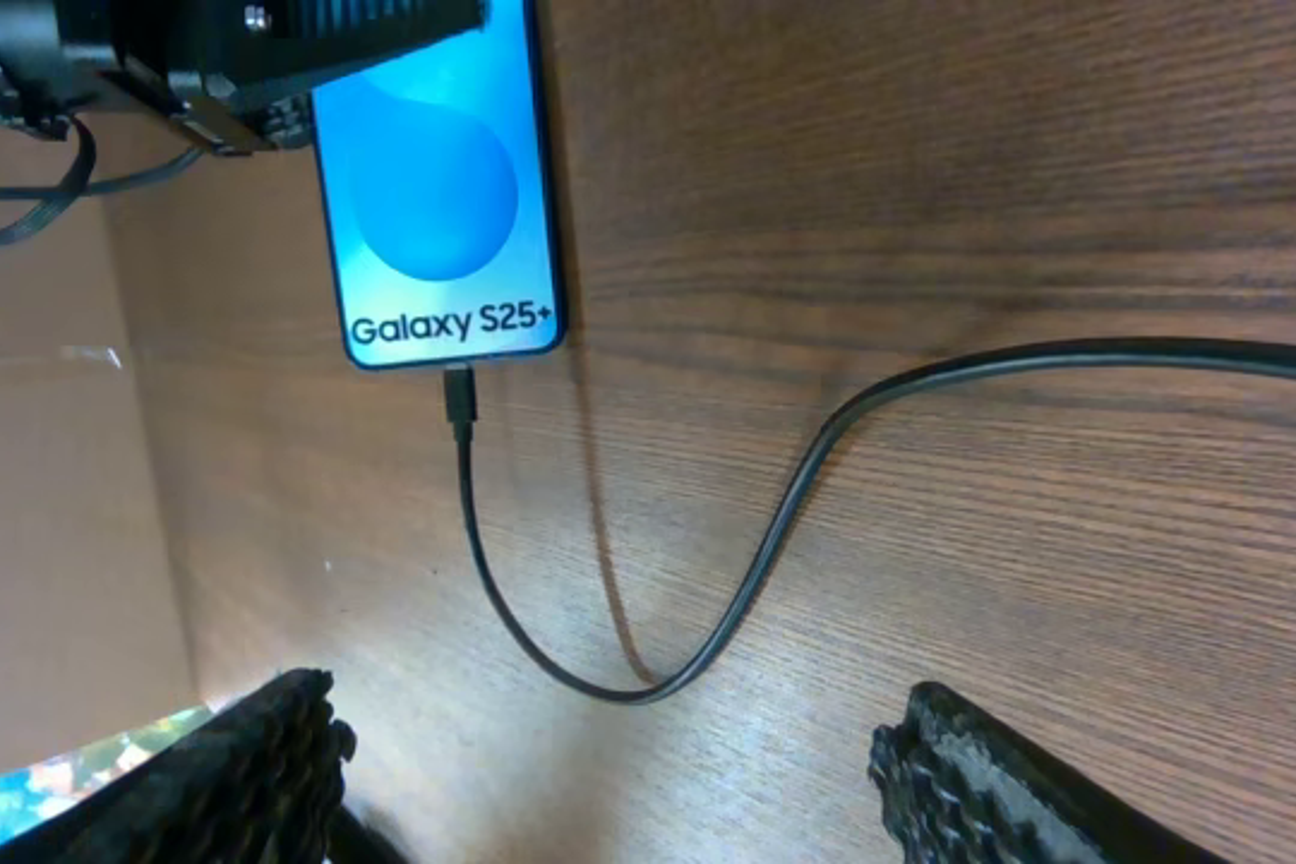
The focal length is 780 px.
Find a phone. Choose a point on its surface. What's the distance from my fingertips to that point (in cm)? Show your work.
Where the fingertips would meet: at (620, 716), depth ≈ 9.5 cm
Phone: at (428, 123), depth ≈ 24.7 cm
Forward = object depth - fingertip depth = 24.7 - 9.5 = 15.2 cm
Right of the fingertips ≈ -6.1 cm
Down from the fingertips ≈ -13.2 cm
Total distance = √(forward² + right² + down²) = √(15.2² + (-6.1)² + (-13.2)²) = 21.0 cm
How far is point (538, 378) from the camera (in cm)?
28.5
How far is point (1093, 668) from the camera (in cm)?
16.0
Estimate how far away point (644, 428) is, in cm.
24.8
